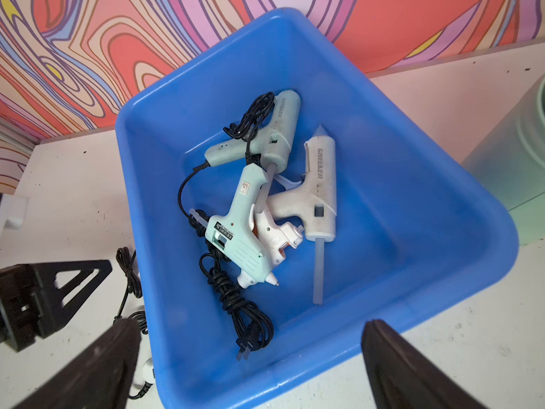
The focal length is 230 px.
[request] Does the blue storage box located at (428, 206) need moving right or left to be centred horizontally in the frame?
[reply] left
[request] In the wrist camera image, does the blue storage box located at (428, 206) need to be moved right or left to be at the white glue gun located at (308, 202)?
[reply] left
[request] Looking at this image, if the gripper moves 0.4 metres forward, will the fingertips travel beyond the white glue gun?
[reply] yes
